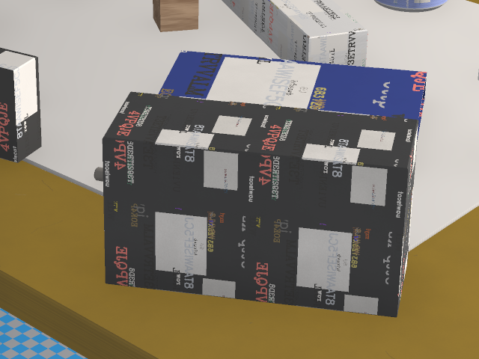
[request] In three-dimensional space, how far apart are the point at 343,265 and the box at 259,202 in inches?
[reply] 2.3 in
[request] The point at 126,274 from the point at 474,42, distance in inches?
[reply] 17.4 in
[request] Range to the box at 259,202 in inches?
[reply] 35.2 in
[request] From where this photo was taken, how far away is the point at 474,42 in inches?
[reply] 49.6 in
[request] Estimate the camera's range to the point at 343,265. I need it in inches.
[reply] 35.5 in
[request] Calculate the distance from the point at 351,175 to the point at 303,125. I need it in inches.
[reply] 2.1 in
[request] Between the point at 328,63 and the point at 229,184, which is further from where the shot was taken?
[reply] the point at 328,63
